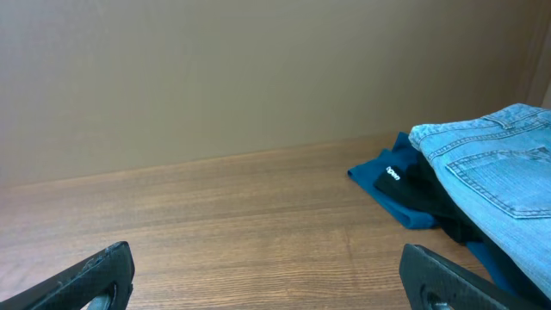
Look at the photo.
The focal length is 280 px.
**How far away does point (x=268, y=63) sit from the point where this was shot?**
0.554 meters.

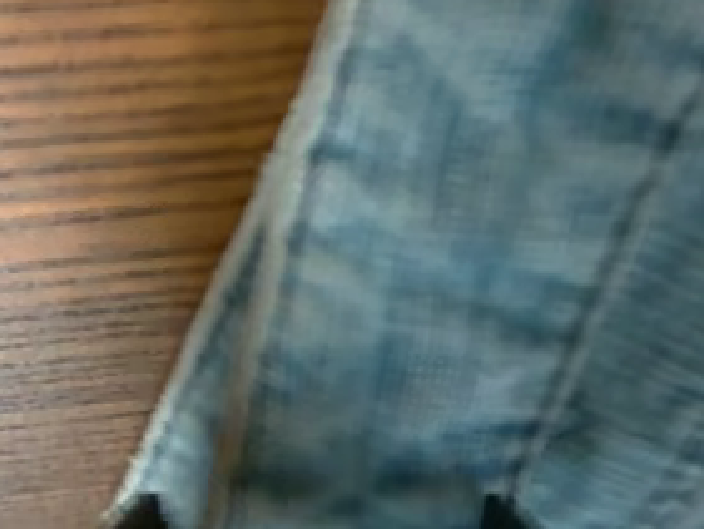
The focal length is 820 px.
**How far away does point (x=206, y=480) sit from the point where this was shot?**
0.112 meters.

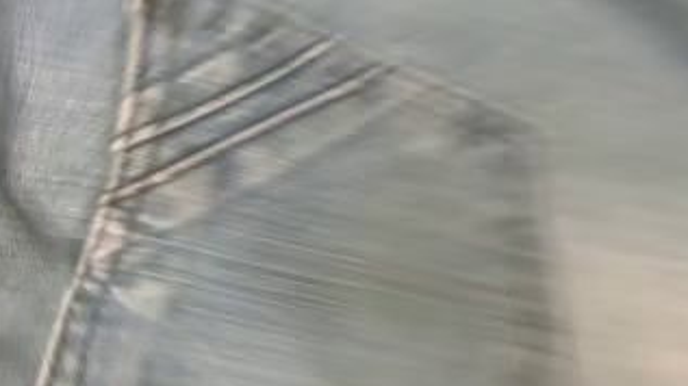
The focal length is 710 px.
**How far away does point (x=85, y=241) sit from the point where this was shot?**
0.175 meters.

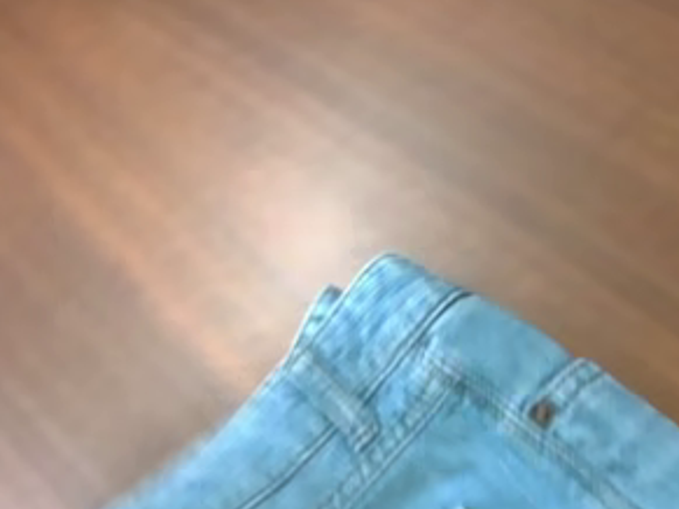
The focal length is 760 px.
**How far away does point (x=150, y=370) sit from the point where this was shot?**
0.361 meters.

